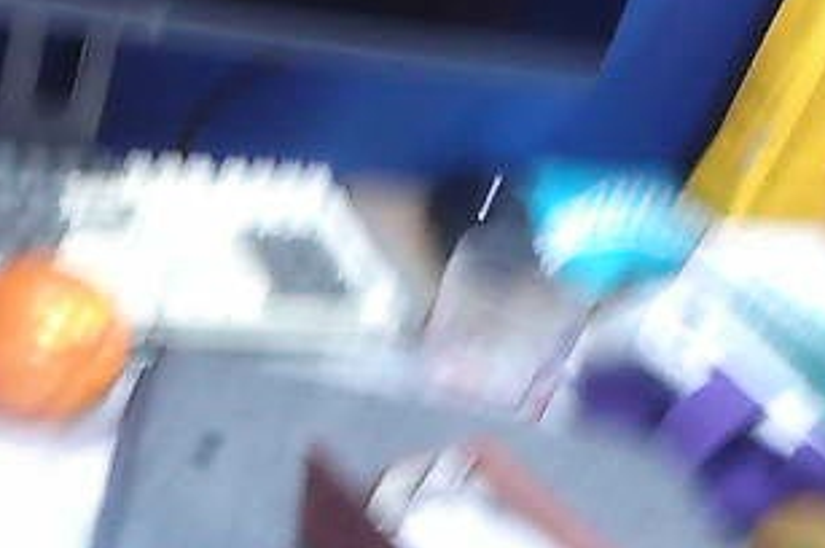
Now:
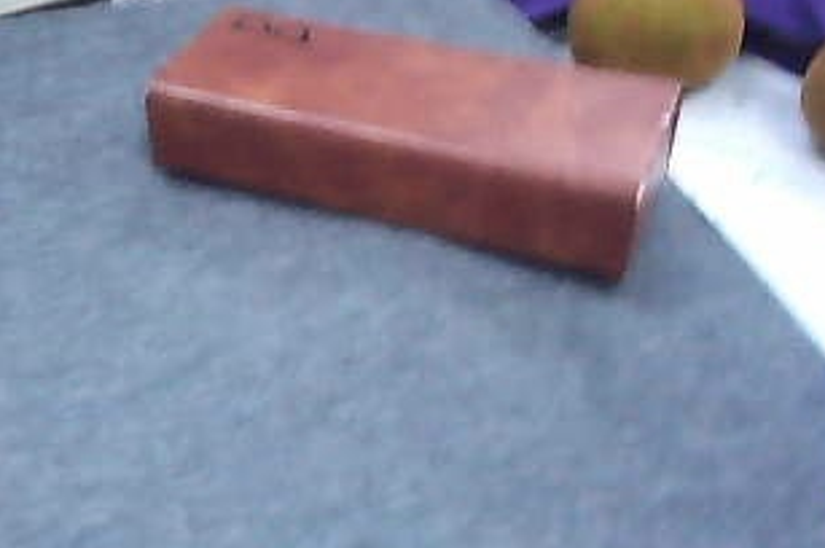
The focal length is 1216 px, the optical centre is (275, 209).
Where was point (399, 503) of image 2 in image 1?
out of view
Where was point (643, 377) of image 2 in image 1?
out of view
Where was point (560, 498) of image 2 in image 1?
out of view
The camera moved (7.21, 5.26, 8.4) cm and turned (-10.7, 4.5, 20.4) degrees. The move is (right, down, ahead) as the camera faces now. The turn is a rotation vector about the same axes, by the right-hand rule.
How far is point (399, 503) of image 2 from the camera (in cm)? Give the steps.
Same point in image 1: out of view, so can't triangulate
Depth ~ 29.1 cm
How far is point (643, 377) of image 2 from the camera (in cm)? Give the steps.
Same point in image 1: out of view, so can't triangulate
Depth ~ 32.7 cm
